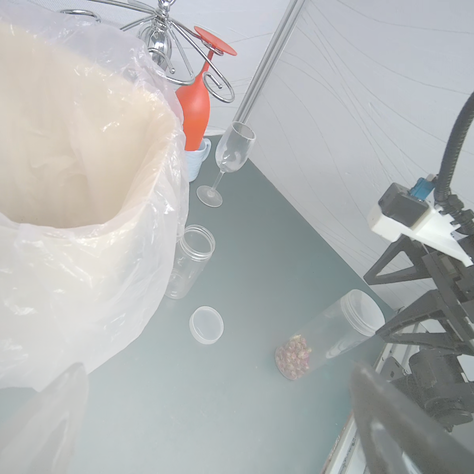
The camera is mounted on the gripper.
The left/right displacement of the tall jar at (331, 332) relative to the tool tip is 15.6 centimetres to the right.
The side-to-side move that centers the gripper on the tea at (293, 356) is 11.9 centimetres to the right.
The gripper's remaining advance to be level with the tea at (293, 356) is 22.4 centimetres.
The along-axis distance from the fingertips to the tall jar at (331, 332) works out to 20.3 centimetres.
